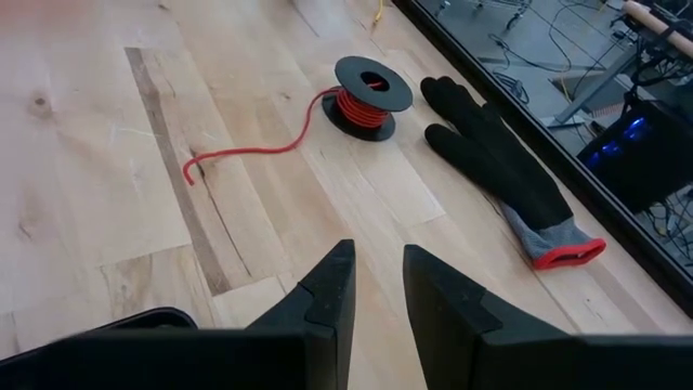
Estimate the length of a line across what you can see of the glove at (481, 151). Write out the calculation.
True span ≈ 21.7 cm
Endpoints: (422, 82), (579, 264)
Span in the image = √((579 − 422)² + (264 − 82)²) = 240 px
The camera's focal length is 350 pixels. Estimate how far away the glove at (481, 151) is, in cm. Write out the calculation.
Distance = focal length × true span ÷ span in the image = 350 × 21.7 ÷ 240 = 31.6 cm
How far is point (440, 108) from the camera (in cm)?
34.9
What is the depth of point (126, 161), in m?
0.19
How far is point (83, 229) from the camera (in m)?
0.16
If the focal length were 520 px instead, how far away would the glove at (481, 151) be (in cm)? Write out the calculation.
Distance = focal length × true span ÷ span in the image = 520 × 21.7 ÷ 240 = 47.0 cm
